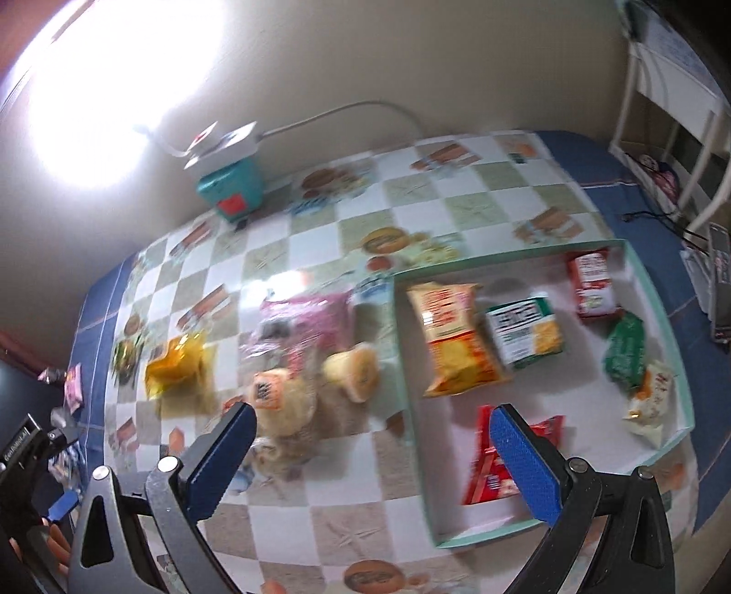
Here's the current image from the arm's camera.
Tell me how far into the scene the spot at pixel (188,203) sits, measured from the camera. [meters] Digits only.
0.397
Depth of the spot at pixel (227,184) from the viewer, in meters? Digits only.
0.319
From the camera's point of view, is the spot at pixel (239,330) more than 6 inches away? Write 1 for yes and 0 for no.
1
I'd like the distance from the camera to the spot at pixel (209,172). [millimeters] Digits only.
309
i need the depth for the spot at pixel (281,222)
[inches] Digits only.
14.1
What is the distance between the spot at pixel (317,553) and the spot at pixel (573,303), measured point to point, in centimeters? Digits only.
34.1
